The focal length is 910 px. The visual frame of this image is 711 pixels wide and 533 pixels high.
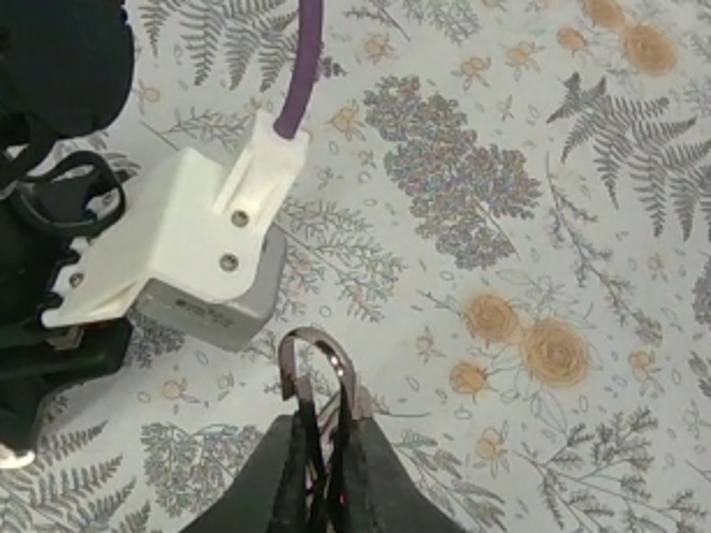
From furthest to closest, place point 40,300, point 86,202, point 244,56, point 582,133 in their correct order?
1. point 582,133
2. point 244,56
3. point 86,202
4. point 40,300

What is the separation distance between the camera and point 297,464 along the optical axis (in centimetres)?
11.7

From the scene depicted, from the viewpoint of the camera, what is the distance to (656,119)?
1.940 feet

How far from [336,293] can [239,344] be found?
175mm

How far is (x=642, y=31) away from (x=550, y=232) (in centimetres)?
18.1

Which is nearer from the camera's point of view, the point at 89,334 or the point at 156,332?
the point at 89,334

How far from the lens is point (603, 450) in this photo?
0.49m

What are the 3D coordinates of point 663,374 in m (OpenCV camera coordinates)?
(0.174, 0.061, 0.514)

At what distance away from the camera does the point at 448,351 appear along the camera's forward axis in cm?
48.7

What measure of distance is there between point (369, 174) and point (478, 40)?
0.423 feet

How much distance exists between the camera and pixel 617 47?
60.9 cm

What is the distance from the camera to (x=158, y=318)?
0.30 meters

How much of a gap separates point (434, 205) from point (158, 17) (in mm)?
192

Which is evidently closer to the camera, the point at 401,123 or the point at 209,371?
the point at 209,371

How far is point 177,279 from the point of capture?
0.913 ft

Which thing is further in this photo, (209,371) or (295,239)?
(295,239)

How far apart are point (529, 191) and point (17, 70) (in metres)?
0.38

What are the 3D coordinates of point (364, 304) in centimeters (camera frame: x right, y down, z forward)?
(0.5, 2.1, 48.6)

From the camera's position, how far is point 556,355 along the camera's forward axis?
50.2cm

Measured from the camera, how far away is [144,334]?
44.9cm

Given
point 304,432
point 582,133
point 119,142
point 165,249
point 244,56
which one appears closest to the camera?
point 304,432

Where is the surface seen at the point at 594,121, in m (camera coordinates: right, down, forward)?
(0.149, -0.090, 0.577)

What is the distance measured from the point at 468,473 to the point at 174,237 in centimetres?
24.2
